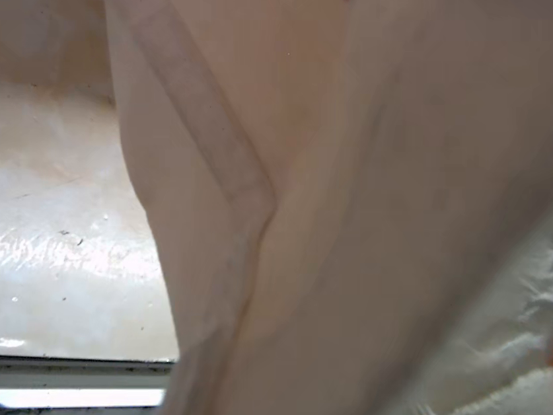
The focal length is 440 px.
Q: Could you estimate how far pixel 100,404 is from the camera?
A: 24.1cm
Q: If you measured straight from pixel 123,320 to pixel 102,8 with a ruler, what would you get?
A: 14.8cm
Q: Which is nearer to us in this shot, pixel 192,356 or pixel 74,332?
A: Pixel 192,356
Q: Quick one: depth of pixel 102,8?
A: 18.5cm
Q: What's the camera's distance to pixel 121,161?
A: 21.0cm
